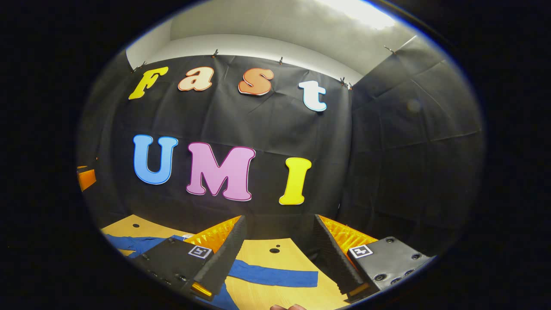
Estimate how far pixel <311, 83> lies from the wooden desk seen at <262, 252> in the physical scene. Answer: 1279 mm.
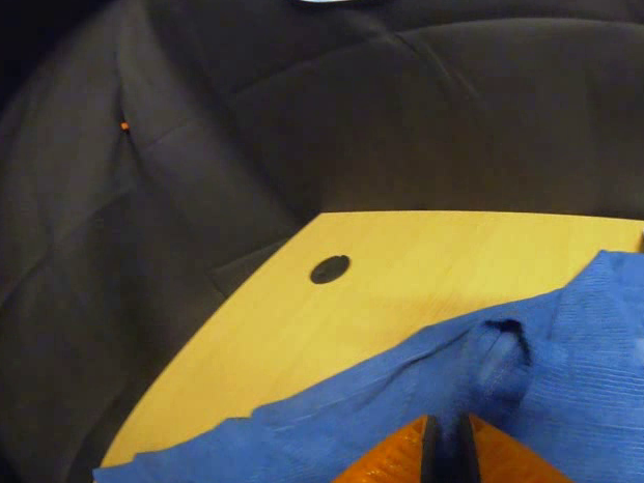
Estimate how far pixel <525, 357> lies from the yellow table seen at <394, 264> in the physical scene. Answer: 209 mm.
